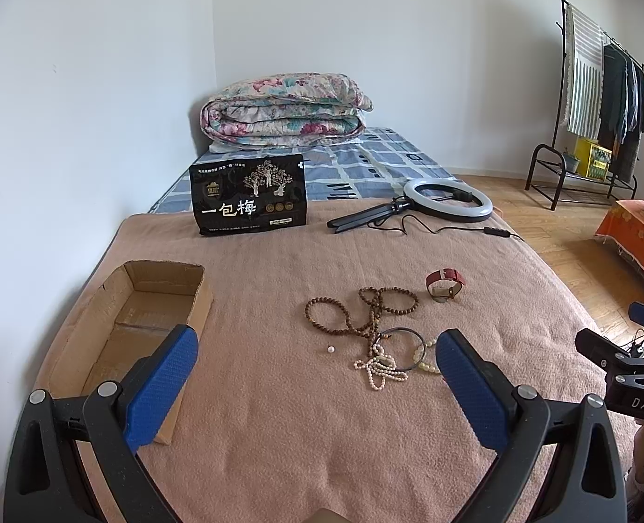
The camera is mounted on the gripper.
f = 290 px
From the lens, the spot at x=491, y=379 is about 7.5 centimetres away.
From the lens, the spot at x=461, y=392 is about 8.7 centimetres away.
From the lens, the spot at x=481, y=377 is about 7.7 centimetres away.
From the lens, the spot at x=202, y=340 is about 36.6 centimetres away.
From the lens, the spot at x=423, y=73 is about 140.7 centimetres away.
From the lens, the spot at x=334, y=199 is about 75.5 centimetres away.
